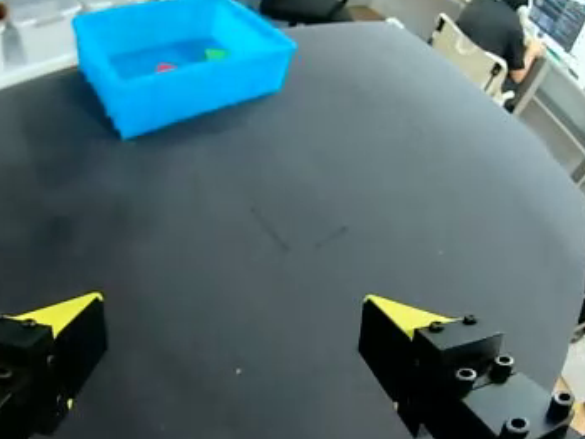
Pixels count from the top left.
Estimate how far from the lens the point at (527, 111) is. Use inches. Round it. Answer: 88 inches
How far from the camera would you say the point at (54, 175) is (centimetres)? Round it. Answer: 27 centimetres
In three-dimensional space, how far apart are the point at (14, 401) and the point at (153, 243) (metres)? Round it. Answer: 0.23 metres
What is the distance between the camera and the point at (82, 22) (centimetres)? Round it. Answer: 31 centimetres
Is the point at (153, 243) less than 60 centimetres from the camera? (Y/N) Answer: Y
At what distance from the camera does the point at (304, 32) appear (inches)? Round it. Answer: 23 inches
